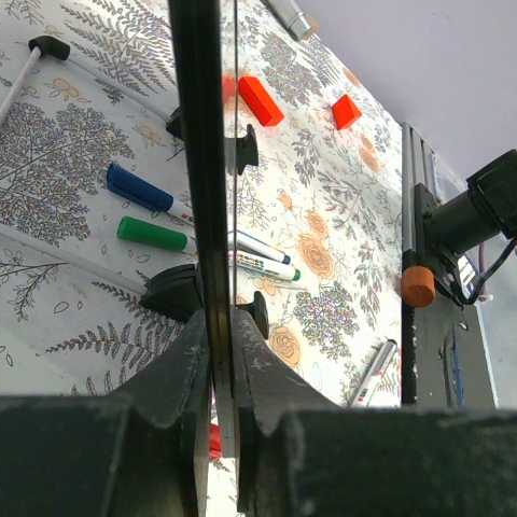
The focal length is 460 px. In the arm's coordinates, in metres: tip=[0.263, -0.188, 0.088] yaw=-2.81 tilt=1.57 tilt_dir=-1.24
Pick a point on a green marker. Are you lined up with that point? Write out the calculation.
Green marker: at (138, 231)
Spot straight below the gripper: (108, 404)
Error right in the image ≈ -0.003 m
Error up in the image ≈ 0.096 m
Image right, in the arm's axes = (cos(yaw), sin(yaw)) = (cos(-2.81), sin(-2.81)) = (-0.946, -0.326)
Image up, in the arm's axes = (-sin(yaw), cos(yaw)) = (0.326, -0.946)
Move = error right × image right + error up × image up = -0.003 × (-0.946, -0.326) + 0.096 × (0.326, -0.946) = (0.034, -0.090) m
Goal = tip + move = (0.263, -0.188) + (0.034, -0.090) = (0.297, -0.278) m
Length of the move = √(0.034² + (-0.090)²) = 0.096 m
Lined up (within 0.02 m)? 0.096 ≥ 0.02, so no
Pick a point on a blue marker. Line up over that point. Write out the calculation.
Blue marker: at (125, 183)
Spot straight below the gripper: (108, 404)
Error right in the image ≈ -0.016 m (as if seen from straight overhead; perspective puts the point's pixel right of the landing spot)
Error up in the image ≈ 0.124 m
Image right, in the arm's axes = (cos(yaw), sin(yaw)) = (cos(-2.81), sin(-2.81)) = (-0.946, -0.326)
Image up, in the arm's axes = (-sin(yaw), cos(yaw)) = (0.326, -0.946)
Move = error right × image right + error up × image up = -0.016 × (-0.946, -0.326) + 0.124 × (0.326, -0.946) = (0.056, -0.112) m
Goal = tip + move = (0.263, -0.188) + (0.056, -0.112) = (0.319, -0.300) m
Length of the move = √(0.056² + (-0.112)²) = 0.125 m
Already lined up (within 0.02 m)? 0.125 ≥ 0.02, so no
